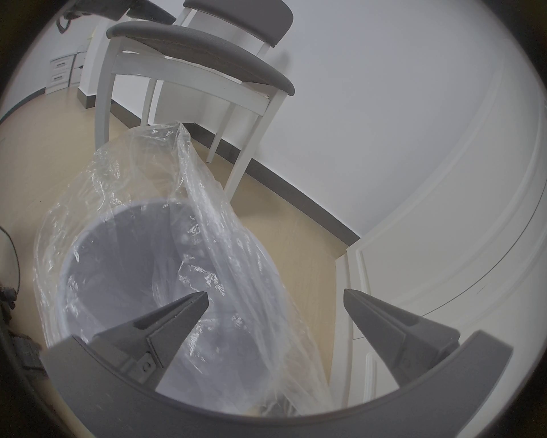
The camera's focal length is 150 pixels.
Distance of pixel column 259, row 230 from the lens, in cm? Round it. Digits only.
55
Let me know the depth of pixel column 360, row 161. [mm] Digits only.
603
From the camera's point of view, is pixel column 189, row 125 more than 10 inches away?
Yep.
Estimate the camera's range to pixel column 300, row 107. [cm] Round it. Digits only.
55
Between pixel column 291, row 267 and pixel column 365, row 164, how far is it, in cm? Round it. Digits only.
58
